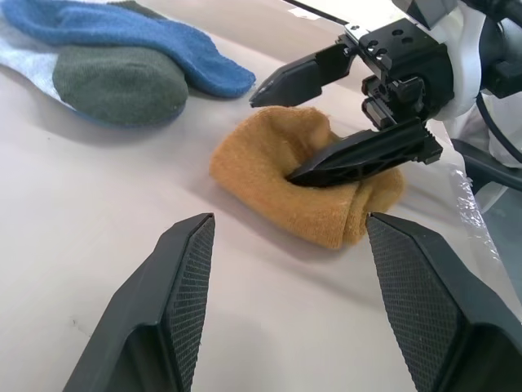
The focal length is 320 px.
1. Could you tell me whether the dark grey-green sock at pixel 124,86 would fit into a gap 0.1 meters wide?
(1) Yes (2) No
1
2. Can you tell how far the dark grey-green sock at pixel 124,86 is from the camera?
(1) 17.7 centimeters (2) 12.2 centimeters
1
